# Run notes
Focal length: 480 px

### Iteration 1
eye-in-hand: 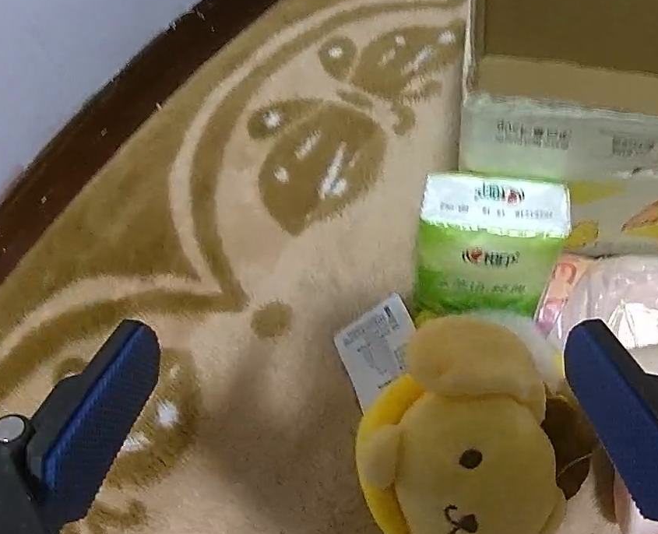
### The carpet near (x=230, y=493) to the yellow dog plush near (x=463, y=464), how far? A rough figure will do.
roughly 118 mm

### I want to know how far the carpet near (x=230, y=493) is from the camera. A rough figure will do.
roughly 201 mm

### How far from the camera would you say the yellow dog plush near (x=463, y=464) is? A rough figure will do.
roughly 132 mm


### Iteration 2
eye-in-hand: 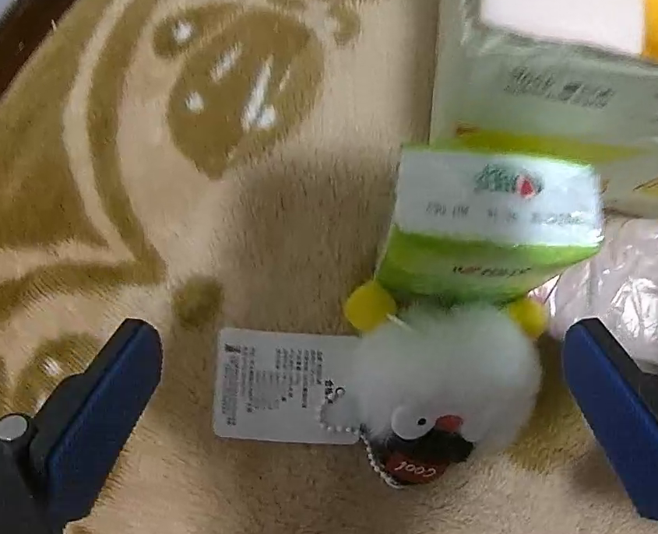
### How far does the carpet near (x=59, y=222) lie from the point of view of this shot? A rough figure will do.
roughly 212 mm

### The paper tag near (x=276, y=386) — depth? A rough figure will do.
roughly 168 mm

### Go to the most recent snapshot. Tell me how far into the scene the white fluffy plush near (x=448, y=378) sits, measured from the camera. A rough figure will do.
roughly 133 mm

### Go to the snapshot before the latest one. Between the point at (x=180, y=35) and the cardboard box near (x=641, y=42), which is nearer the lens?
the cardboard box near (x=641, y=42)

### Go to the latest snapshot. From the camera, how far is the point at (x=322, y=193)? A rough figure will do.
roughly 191 mm

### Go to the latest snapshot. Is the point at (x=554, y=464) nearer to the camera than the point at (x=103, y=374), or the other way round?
the point at (x=103, y=374)

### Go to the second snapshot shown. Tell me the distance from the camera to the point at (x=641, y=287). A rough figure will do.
roughly 144 mm

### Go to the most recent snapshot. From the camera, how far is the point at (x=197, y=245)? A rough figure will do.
roughly 198 mm

